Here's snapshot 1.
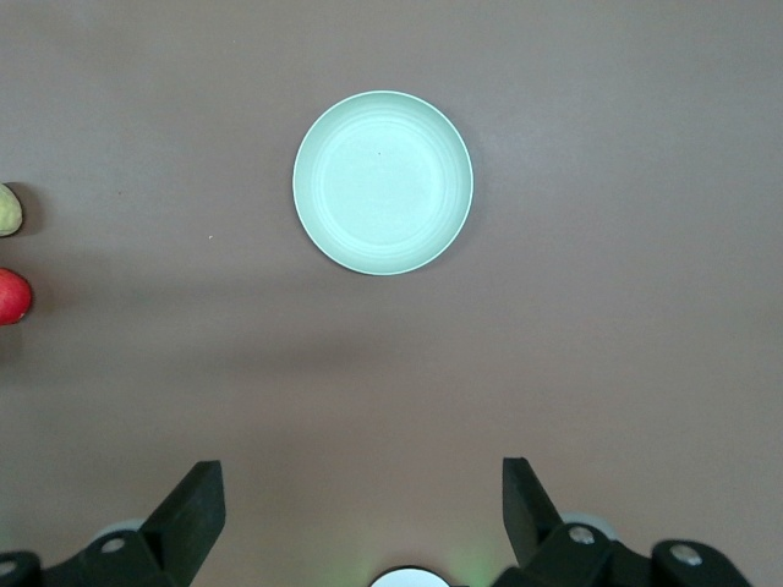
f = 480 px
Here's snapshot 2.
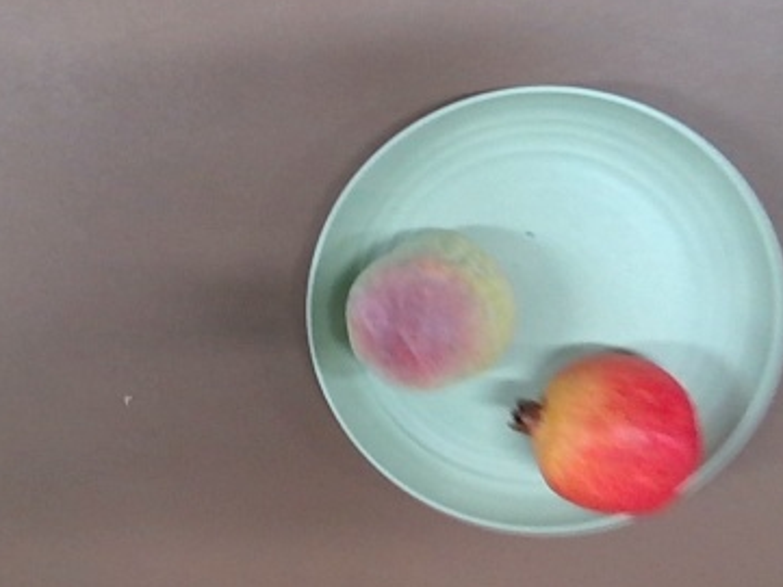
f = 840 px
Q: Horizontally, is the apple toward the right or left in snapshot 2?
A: right
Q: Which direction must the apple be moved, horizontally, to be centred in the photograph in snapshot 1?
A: right
